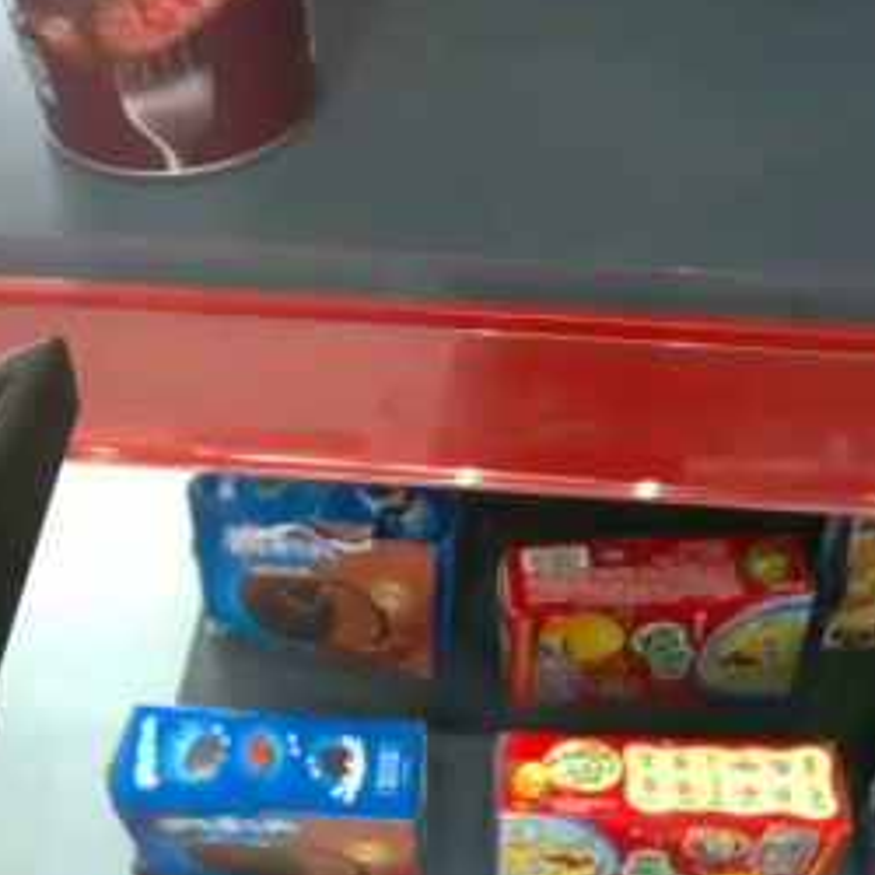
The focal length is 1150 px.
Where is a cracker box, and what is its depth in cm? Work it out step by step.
Pixel: (631, 813)
Edge pixels: (503, 812), (850, 825)
Span in the image = √((850 - 503)² + (825 - 812)²) = 347 px
Actual span ≈ 14.7 cm
Depth = focal length · actual span / span in the image = 1150 · 14.7 / 347 = 48.7 cm
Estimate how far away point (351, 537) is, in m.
0.57
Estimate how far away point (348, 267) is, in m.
0.23
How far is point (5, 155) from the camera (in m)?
0.25
